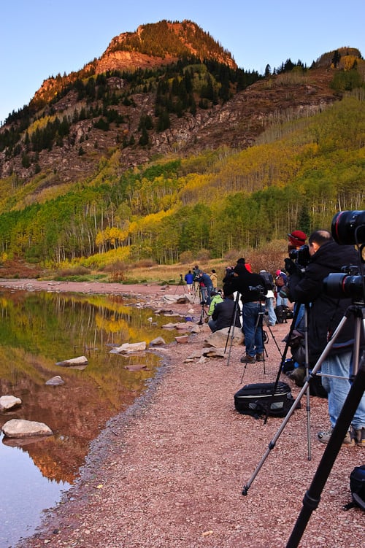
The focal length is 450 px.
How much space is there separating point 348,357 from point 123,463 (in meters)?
2.88

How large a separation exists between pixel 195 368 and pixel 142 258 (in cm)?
5730

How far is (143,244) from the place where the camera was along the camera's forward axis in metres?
68.4

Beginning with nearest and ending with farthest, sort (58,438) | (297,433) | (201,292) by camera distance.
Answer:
(297,433) → (58,438) → (201,292)

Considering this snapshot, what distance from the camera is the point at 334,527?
3324 mm

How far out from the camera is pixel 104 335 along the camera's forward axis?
16891 millimetres

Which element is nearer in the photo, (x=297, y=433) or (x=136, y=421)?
(x=297, y=433)

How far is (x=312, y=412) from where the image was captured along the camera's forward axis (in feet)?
20.1

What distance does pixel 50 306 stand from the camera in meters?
29.2

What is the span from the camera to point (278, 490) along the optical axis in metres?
4.01

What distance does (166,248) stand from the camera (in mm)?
64938

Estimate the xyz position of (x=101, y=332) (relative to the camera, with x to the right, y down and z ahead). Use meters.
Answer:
(-3.20, 2.30, 17.62)

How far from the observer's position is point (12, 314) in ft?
81.4

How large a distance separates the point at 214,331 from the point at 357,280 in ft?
35.4

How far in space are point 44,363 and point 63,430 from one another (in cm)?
564

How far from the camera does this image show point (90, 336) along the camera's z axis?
54.9 feet

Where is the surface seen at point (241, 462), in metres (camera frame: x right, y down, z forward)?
(0.63, 2.02, 4.79)

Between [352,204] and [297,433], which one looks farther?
[352,204]

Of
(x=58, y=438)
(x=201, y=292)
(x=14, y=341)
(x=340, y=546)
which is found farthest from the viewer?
(x=201, y=292)

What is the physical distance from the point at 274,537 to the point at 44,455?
12.1ft

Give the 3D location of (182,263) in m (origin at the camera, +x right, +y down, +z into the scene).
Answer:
(0.05, -1.39, 56.88)

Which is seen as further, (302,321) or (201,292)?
(201,292)

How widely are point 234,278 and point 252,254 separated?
81.0 feet
